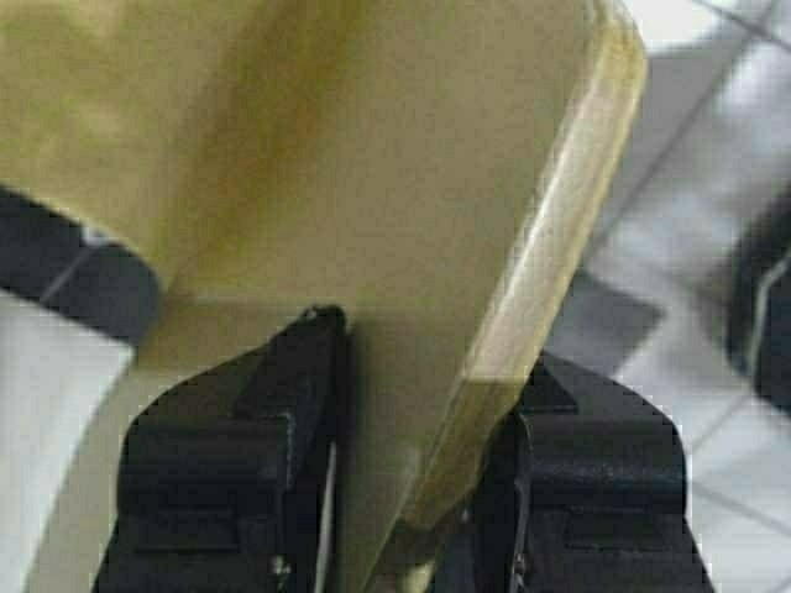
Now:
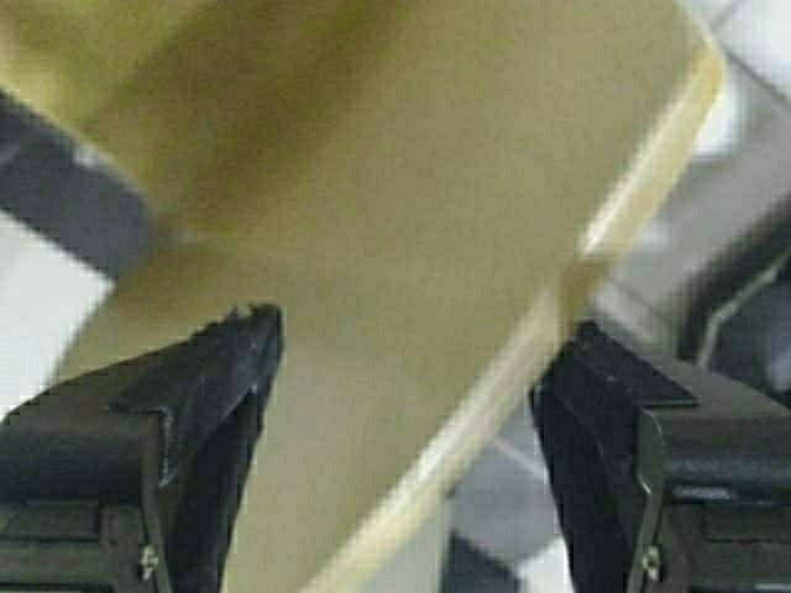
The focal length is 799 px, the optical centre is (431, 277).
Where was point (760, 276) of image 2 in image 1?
out of view
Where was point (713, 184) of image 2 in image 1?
out of view
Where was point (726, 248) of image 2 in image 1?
out of view
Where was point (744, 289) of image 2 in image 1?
out of view
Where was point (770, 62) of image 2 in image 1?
out of view
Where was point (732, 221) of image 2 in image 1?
out of view
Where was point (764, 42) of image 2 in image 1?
out of view
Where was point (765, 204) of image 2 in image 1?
out of view
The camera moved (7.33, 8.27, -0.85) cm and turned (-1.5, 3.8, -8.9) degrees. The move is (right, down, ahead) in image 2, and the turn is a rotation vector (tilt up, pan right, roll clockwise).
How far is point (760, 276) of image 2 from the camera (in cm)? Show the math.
Same point in image 1: out of view, so can't triangulate
Depth ~ 97.6 cm
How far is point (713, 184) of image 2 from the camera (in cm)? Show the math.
Same point in image 1: out of view, so can't triangulate
Depth ~ 92.0 cm
